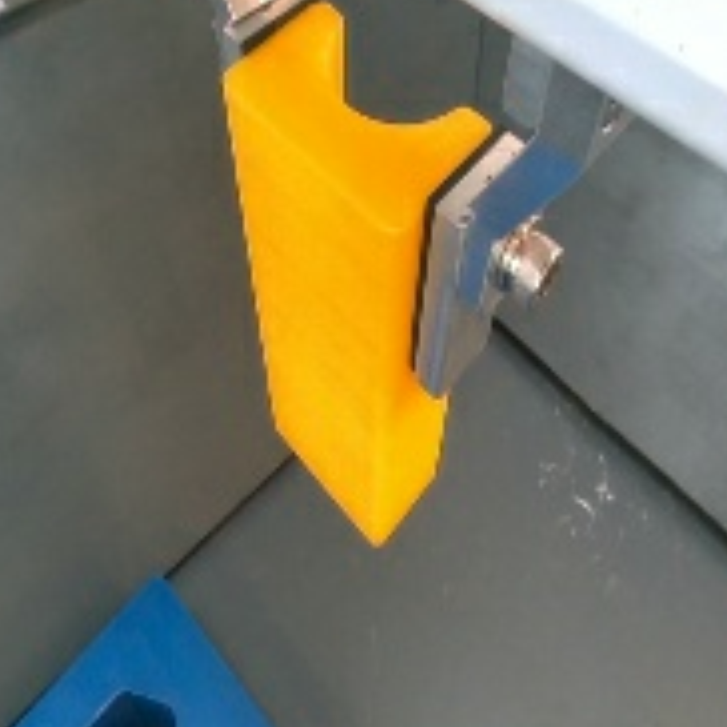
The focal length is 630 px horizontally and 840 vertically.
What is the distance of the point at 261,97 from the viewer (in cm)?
12.1

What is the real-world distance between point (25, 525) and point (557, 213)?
0.335 metres

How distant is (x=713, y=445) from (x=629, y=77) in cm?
33.7

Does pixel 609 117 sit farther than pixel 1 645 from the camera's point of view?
No

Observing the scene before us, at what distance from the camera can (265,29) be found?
12.7cm

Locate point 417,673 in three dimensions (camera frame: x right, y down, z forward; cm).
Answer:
(2.7, 11.8, 31.5)

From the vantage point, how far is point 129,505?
0.308m

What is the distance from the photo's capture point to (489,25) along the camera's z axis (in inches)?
17.26

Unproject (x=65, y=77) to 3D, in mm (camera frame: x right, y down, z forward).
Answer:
(-140, -101, 287)

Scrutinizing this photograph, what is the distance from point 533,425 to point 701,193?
0.138 meters

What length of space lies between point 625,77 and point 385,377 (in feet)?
0.234

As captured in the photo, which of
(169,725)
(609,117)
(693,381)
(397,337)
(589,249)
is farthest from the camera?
(589,249)

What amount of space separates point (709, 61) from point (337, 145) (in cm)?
6.4

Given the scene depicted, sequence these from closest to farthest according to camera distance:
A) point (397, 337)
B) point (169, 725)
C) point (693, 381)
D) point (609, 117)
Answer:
point (609, 117) → point (397, 337) → point (169, 725) → point (693, 381)

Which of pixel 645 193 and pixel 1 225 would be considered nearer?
pixel 1 225

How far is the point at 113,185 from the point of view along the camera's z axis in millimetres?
300

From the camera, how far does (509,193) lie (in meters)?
0.105

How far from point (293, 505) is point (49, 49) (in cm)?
21.3

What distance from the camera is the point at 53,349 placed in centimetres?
28.6

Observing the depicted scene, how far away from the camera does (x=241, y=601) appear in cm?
32.5

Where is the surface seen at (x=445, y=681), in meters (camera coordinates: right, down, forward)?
(0.041, 0.121, 0.314)

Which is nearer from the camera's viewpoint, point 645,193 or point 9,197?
point 9,197

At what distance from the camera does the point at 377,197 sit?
11.1 cm
